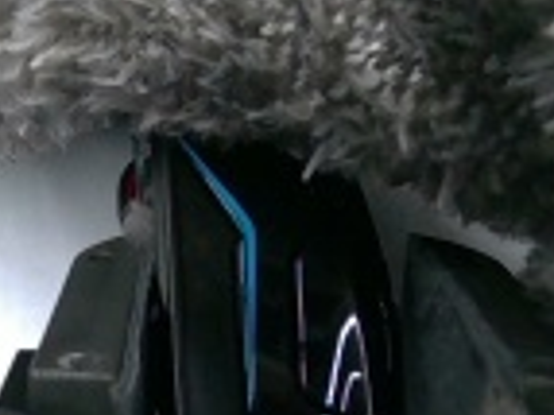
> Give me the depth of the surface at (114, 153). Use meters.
Roughly 0.172 m.
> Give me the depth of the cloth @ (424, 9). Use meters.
Roughly 0.074 m.
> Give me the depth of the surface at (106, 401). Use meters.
Roughly 0.070 m.
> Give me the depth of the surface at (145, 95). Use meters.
Roughly 0.082 m.
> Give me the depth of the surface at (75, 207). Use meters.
Roughly 0.166 m.
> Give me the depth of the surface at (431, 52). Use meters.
Roughly 0.074 m.
